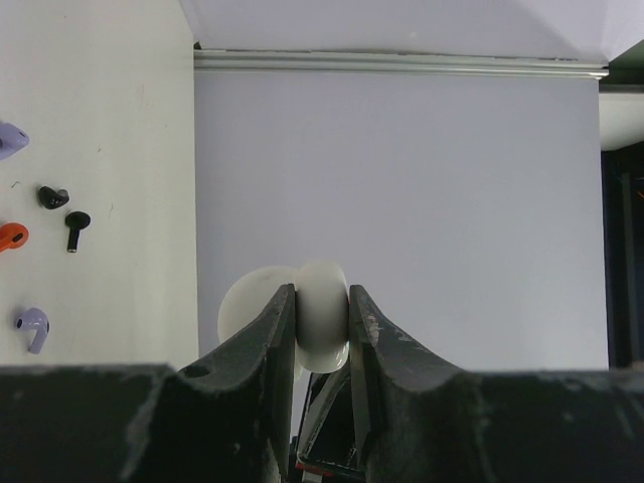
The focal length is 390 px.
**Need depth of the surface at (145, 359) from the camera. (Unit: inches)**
18.3 in

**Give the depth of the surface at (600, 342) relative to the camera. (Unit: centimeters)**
90.0 cm

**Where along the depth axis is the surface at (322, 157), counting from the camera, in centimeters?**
84.4 cm

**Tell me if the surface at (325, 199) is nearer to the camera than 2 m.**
yes

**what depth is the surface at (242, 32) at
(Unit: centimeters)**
76.8 cm

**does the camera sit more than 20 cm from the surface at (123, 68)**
yes

